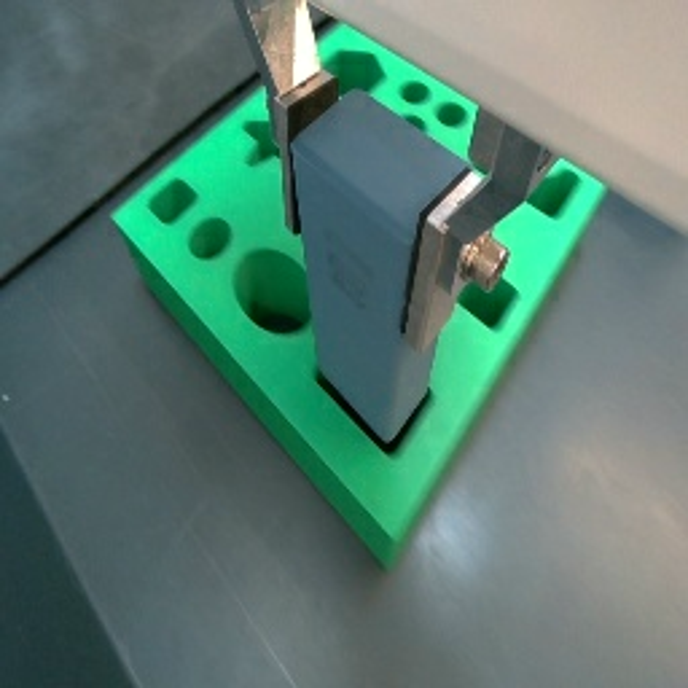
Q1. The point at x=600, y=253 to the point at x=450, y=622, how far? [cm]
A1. Estimated: 22 centimeters.

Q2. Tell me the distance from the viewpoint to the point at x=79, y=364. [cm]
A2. It's 28 centimeters away.

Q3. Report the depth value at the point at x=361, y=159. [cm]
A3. 13 centimeters.

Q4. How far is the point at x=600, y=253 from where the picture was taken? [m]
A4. Roughly 0.30 meters.

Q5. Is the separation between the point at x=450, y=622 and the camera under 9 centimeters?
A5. No

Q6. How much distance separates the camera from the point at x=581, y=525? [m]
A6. Roughly 0.22 meters from the viewpoint.

